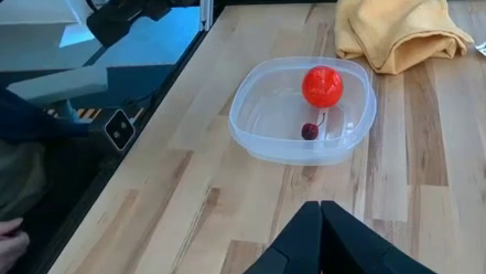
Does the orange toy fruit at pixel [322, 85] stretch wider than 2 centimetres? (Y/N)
Y

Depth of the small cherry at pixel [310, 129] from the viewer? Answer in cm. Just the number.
44.9

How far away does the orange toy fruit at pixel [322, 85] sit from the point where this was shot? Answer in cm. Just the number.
45.6

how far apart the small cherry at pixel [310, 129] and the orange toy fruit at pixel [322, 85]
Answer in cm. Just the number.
5.9

